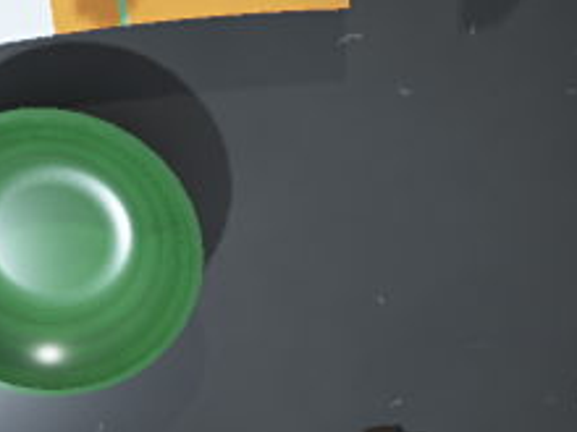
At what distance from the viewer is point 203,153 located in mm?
212

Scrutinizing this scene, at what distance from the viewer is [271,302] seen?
0.239 m

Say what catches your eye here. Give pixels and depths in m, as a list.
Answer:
- bowl [45, 252]: 0.206 m

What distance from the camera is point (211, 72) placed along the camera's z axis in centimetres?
20.3

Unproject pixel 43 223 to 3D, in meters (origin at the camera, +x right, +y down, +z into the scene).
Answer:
(-0.082, 0.002, 0.202)

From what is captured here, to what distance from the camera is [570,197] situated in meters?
0.259

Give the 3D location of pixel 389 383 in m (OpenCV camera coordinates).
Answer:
(0.046, 0.071, 0.269)

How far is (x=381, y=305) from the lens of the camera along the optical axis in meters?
0.253

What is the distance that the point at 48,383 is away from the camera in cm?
20.2

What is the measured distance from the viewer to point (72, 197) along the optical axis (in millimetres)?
201

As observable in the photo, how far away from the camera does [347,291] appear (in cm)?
24.6
